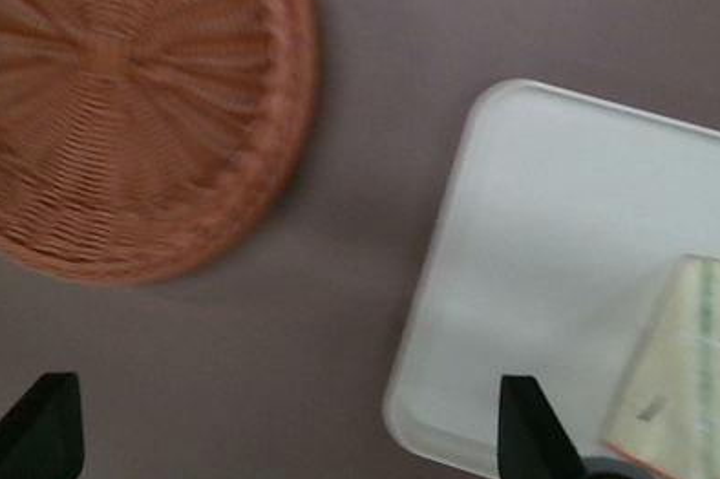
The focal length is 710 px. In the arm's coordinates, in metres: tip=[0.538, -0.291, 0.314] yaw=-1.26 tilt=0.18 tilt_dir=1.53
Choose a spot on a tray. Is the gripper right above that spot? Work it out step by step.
Tray: at (563, 238)
Where the gripper would land: (405, 184)
Gap right in the image ≈ 0.102 m
Gap up in the image ≈ -0.034 m
Image right, in the arm's axes = (cos(yaw), sin(yaw)) = (cos(-1.26), sin(-1.26)) = (0.306, -0.952)
Image up, in the arm's axes = (-sin(yaw), cos(yaw)) = (0.952, 0.306)
Move = gap right × image right + gap up × image up = 0.102 × (0.306, -0.952) + (-0.034) × (0.952, 0.306) = (-0.001, -0.108) m
New position = tip + move = (0.538, -0.291) + (-0.001, -0.108) = (0.537, -0.399) m
Length of the move = √((-0.001)² + (-0.108)²) = 0.108 m
Lined up (within 0.02 m)? 0.108 ≥ 0.02, so no
